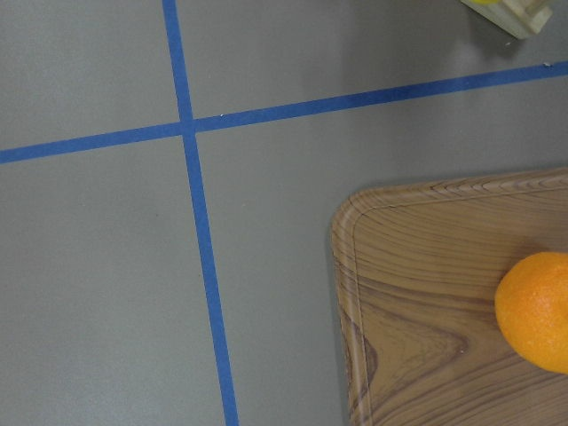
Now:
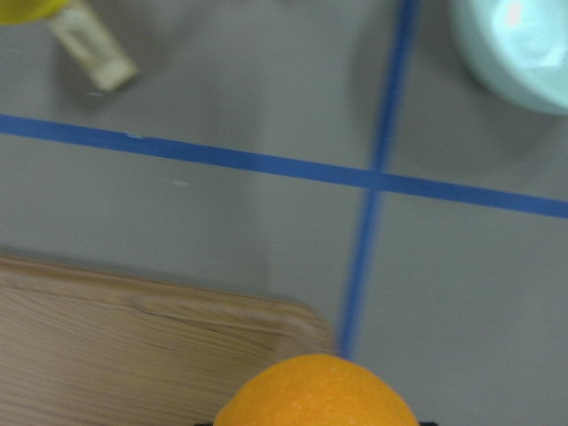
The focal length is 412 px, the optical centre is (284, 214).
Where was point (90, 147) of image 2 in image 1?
[514, 83]
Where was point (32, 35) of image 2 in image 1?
[453, 15]
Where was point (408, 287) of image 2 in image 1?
out of view
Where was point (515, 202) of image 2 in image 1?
out of view
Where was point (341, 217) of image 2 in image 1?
out of view
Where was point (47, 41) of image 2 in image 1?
[464, 16]
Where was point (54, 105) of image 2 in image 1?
[481, 60]
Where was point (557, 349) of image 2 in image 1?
out of view
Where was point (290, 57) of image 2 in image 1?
out of view
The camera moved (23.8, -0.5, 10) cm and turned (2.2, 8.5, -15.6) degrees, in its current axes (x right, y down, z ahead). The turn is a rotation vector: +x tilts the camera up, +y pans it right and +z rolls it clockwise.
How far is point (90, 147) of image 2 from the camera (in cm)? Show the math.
Same point in image 1: (514, 83)
Lens distortion: small
Without the rotation = (514, 83) rotated by (-2.2, -8.5, 15.6) degrees = (460, 162)
Shift in x = 460 − 90 = 370 px
Pixels from centre = 460 − 284 = 176 px
Depth = (focal length × move right − pixels from centre × move ahead) ÷ shift = (412 × 23.8 − 176 × 10) ÷ 370 = (9805.6 − 1760) ÷ 370 = 8045.6 ÷ 370 = 21.7 cm
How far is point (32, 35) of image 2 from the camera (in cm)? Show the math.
Same point in image 1: (453, 15)
Lens distortion: small
Without the rotation = (453, 15) rotated by (-2.2, -8.5, 15.6) degrees = (425, 85)
Shift in x = 425 − 32 = 393 px
Pixels from centre = 425 − 284 = 141 px
Depth = (focal length × move right − pixels from centre × move ahead) ÷ shift = (412 × 23.8 − 141 × 10) ÷ 393 = (9805.6 − 1410) ÷ 393 = 8395.6 ÷ 393 = 21.4 cm
